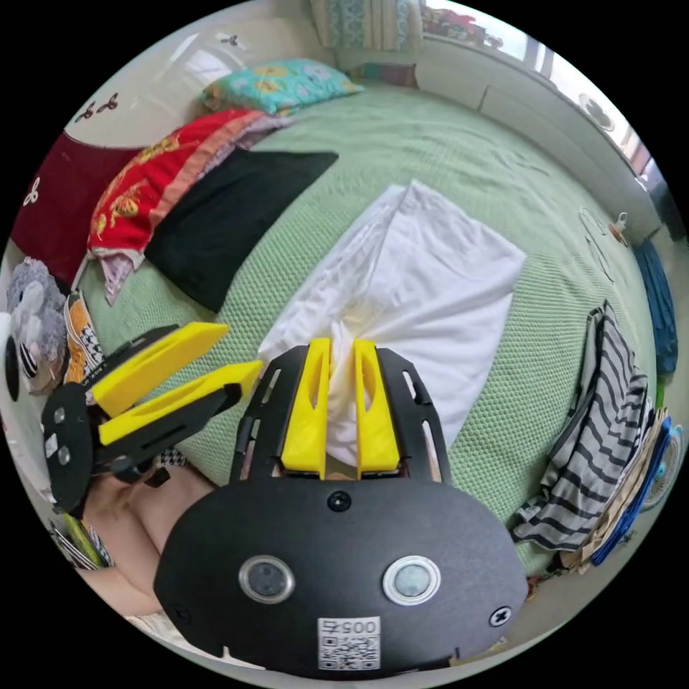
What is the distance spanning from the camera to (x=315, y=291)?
6.98 inches

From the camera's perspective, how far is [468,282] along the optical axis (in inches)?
6.91

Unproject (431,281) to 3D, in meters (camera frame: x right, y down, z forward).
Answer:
(0.080, -0.063, 0.175)

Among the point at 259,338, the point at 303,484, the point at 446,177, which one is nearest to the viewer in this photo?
the point at 303,484

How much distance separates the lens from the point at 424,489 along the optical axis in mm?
46

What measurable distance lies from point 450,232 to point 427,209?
37mm

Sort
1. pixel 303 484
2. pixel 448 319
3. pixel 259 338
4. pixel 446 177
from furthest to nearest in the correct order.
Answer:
pixel 446 177 → pixel 259 338 → pixel 448 319 → pixel 303 484

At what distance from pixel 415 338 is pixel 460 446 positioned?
0.127m

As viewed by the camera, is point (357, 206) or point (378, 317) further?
point (357, 206)

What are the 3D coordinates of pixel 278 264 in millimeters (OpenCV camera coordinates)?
(-78, -95, 210)

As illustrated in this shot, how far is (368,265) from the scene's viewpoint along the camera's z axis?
7.04 inches

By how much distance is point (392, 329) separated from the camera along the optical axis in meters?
0.171

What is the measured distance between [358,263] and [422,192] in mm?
128

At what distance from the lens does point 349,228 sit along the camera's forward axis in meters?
0.196

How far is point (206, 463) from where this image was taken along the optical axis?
0.193m

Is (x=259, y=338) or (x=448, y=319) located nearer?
(x=448, y=319)

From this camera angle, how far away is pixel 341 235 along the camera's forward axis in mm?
213

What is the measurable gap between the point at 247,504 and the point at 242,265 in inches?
9.59

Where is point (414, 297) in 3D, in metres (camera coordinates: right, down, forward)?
(0.061, -0.046, 0.172)

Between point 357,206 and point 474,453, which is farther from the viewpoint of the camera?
point 357,206

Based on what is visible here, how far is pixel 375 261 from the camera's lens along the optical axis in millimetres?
179

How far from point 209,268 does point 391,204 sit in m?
0.233

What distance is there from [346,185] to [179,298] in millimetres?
290
